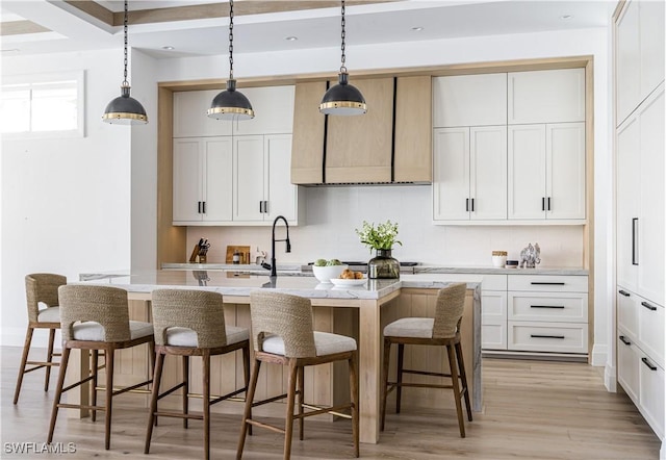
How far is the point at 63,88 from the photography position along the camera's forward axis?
6.52m

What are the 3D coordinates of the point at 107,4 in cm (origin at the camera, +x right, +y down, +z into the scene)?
(-206, -206, 585)

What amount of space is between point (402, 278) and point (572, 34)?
299 centimetres

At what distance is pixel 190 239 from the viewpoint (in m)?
7.29

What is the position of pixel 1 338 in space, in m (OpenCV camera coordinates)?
(-3.40, 1.11, 6.57)

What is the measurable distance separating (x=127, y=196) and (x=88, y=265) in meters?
0.82

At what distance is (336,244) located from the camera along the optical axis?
22.6 ft

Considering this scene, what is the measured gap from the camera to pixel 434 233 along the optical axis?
6676 millimetres

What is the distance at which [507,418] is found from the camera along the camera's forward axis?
4.03 m

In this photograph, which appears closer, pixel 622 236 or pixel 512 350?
pixel 622 236

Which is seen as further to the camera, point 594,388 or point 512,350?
point 512,350

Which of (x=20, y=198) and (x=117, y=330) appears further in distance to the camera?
(x=20, y=198)

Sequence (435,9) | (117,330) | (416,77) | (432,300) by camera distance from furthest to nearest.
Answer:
(416,77) → (435,9) → (432,300) → (117,330)

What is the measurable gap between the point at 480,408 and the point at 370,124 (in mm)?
3135

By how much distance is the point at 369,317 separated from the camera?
3545mm

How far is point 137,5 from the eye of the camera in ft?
19.3

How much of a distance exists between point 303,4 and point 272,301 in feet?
10.7

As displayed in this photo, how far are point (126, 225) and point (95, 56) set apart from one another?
1.70 meters

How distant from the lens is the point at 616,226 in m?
4.56

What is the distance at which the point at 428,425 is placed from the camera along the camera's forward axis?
12.8ft

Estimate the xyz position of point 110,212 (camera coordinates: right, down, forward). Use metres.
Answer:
(-2.19, -0.17, 6.33)

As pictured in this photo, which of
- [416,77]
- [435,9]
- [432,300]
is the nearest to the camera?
[432,300]

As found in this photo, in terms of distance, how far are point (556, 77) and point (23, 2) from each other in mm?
4654
